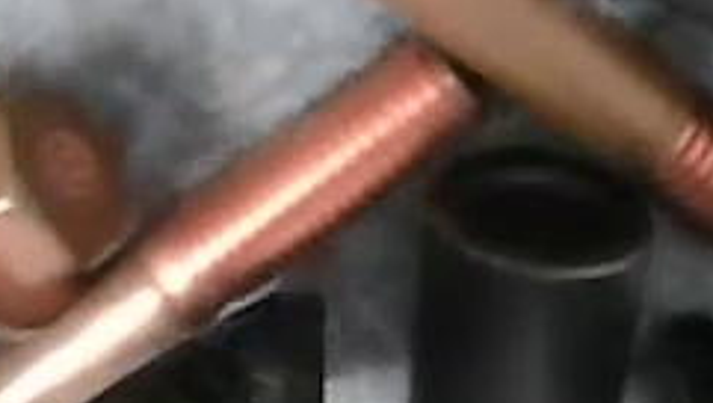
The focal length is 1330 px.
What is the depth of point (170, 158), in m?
0.114
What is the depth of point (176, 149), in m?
0.114
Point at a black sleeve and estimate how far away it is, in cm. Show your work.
Position in the image: (522, 362)
Opposite edges: (411, 357), (626, 381)
Size in pixels = sqrt((626 - 411)^2 + (381 - 357)^2) = 216 px
Real size ≈ 1.7 cm
Depth = focal length * real size / size in pixels = 1330 * 1.7 / 216 = 10.5 cm
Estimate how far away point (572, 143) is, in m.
0.111
